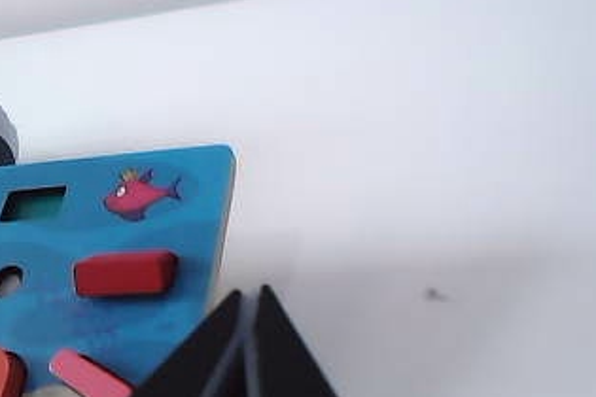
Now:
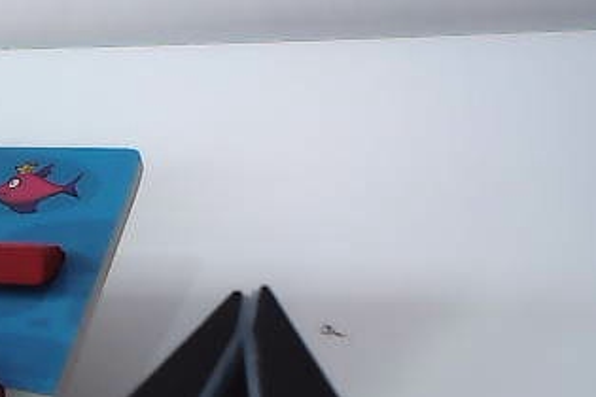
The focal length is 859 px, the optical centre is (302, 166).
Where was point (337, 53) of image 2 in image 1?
out of view
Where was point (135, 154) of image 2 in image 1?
[227, 149]
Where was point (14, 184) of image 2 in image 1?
[121, 192]
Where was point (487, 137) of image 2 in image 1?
[571, 67]
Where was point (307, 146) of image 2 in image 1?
[390, 98]
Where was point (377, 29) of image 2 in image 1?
out of view
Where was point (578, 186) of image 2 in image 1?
out of view
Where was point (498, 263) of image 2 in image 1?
[595, 208]
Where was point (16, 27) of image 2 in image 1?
[92, 2]
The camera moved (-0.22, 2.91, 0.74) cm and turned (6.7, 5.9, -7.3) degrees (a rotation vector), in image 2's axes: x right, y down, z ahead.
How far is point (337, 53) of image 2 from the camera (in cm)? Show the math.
Match in image 1: out of view, so can't triangulate
Depth by eye ≈ 52.1 cm
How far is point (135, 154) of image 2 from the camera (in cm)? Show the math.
Match in image 1: (227, 149)
Lens distortion: small
Without the rotation = (227, 149) rotated by (-6.7, -5.9, 7.3) degrees = (133, 235)
Shift in y = 235 − 154 = 81 px
Pixels from centre = 235 − 166 = 69 px
Depth = (focal length × move down − pixels from centre × move ahead) / shift = (859 × 2.91 − 69 × 0.74) / 81 = (2499.69 − 51.06) / 81 = 2448.63 / 81 = 30.2 cm
